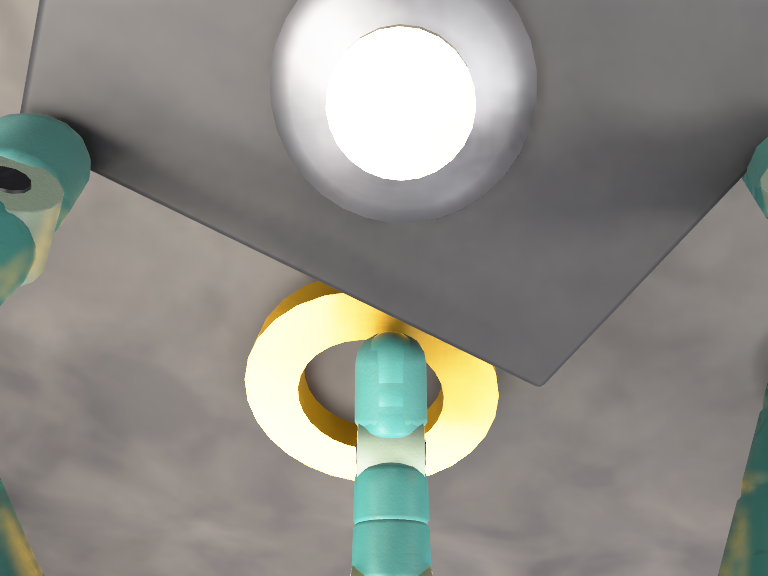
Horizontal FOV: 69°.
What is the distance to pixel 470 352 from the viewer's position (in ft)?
0.438

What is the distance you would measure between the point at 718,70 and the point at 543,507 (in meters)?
0.159

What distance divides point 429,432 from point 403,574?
59mm

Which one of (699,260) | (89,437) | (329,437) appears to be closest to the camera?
(699,260)

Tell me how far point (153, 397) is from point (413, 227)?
0.394ft

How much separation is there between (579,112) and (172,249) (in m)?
0.112

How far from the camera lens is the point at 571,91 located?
0.330 ft

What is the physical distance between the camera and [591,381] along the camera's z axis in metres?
0.171

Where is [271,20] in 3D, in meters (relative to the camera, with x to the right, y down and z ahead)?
(-0.020, -0.047, 0.098)

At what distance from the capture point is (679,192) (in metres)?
0.109

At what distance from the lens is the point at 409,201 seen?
10.9 cm

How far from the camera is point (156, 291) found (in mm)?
164

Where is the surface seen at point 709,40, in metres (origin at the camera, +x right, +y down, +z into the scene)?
(0.055, -0.042, 0.095)

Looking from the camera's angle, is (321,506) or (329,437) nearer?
(329,437)

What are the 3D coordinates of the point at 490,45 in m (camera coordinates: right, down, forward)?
(0.018, -0.040, 0.093)

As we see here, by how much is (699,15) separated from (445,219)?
0.182 feet

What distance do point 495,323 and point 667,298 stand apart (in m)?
0.059

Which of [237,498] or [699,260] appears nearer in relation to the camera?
[699,260]

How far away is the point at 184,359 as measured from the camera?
17.8cm

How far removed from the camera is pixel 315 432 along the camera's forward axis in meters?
0.177

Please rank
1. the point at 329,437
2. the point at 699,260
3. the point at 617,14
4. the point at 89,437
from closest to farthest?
the point at 617,14, the point at 699,260, the point at 329,437, the point at 89,437

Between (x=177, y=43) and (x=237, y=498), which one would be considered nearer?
(x=177, y=43)

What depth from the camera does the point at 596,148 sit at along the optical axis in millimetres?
106
